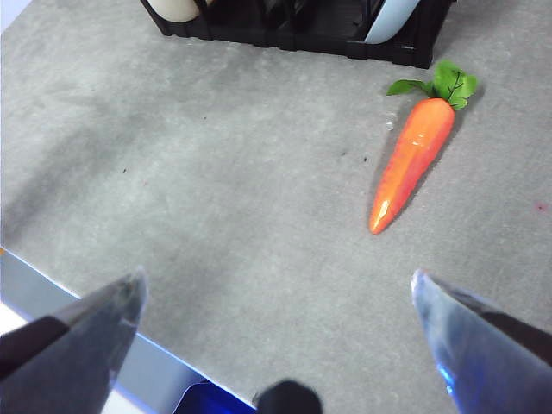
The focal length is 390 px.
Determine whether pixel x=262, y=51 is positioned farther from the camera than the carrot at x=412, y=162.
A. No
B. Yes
B
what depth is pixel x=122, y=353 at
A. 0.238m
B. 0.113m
B
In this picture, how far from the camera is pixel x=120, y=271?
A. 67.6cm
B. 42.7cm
B
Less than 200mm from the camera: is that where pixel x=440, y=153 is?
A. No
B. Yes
A
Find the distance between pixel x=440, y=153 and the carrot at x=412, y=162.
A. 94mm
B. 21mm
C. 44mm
C
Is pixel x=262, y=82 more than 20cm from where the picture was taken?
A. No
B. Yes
B
